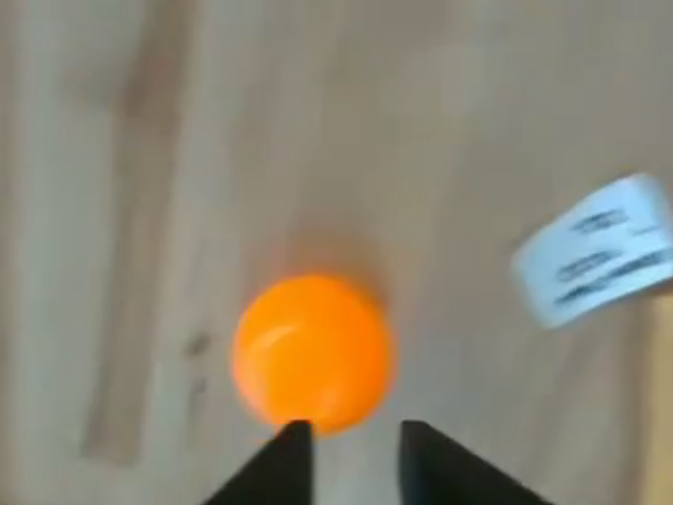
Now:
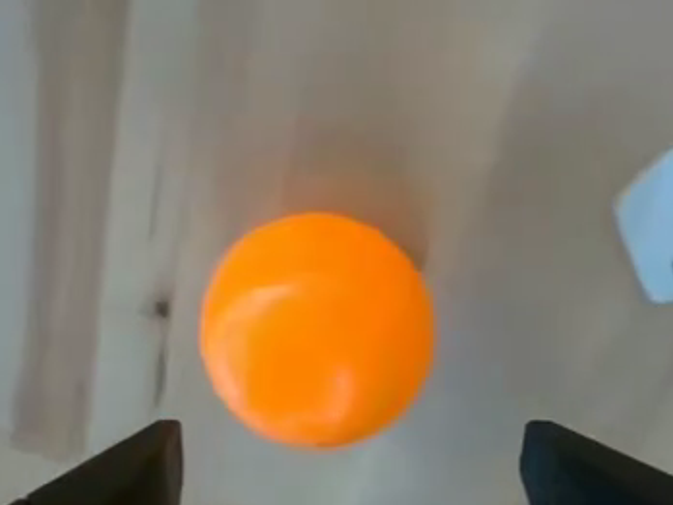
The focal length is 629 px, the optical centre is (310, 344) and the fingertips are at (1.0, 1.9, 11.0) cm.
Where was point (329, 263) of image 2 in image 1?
[320, 309]
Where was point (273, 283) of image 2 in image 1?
[283, 324]
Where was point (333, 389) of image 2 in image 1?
[325, 397]
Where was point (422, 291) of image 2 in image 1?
[382, 328]
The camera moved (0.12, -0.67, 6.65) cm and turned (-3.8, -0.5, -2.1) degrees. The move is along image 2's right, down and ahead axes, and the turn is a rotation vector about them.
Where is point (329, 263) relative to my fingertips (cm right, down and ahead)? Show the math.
Same point in image 1: (320, 309)
Lens distortion: small
With the camera's turn undone = (320, 309) rotated by (3.8, 0.5, 2.1) degrees = (328, 267)
Disparity in y = 267 − 263 = 4 px, too small to triangulate
Depth by eye ≈ 12.4 cm
Right of the camera = (x − centre x) × depth / focal length = (329 − 310) × 12.4 / 629 = 0.4 cm
Down from the camera = (y − centre y) × depth / focal length = (263 − 344) × 12.4 / 629 = -1.6 cm
From the fingertips = (right, down, depth) − fingertips = (0.4, -1.6, 12.4) − (1.0, 1.9, 11.0) = (-0.6, -3.5, 1.4) cm
Between the fingers? no
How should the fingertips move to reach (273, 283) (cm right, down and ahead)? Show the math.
Same point in image 1: (283, 324)
Lens distortion: small
With the camera's turn undone = (283, 324) rotated by (3.8, 0.5, 2.1) degrees = (290, 281)
Disparity in x = 290 − 273 = 17 px
Pixels from centre = 290 − 310 = -20 px
Depth = (focal length × move right − pixels from centre × move ahead) / disparity = (629 × 0.12 − (-20) × 6.65) / 17 = (75.48 − (-133)) / 17 = 208.48 / 17 = 12.3 cm
Right of the camera = (x − centre x) × depth / focal length = (273 − 310) × 12.3 / 629 = -0.7 cm
Down from the camera = (y − centre y) × depth / focal length = (283 − 344) × 12.3 / 629 = -1.2 cm
From the fingertips = (right, down, depth) − fingertips = (-0.7, -1.2, 12.3) − (1.0, 1.9, 11.0) = (-1.7, -3.1, 1.3) cm
Between the fingers? no
